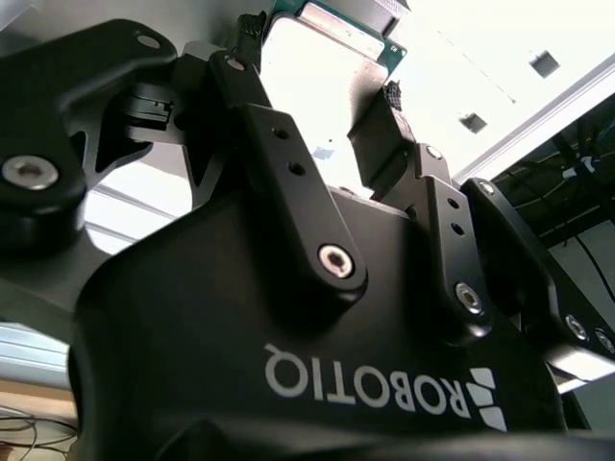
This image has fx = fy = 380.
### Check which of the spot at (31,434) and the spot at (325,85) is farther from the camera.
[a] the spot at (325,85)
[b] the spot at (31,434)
b

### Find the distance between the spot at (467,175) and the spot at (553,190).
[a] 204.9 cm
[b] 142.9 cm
b

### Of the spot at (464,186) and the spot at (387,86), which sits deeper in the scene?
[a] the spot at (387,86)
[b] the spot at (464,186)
a

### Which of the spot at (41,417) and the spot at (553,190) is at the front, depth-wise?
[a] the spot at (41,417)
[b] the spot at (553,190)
a

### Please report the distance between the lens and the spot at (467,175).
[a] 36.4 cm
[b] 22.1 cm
b

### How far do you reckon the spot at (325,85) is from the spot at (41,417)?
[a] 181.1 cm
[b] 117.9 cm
b

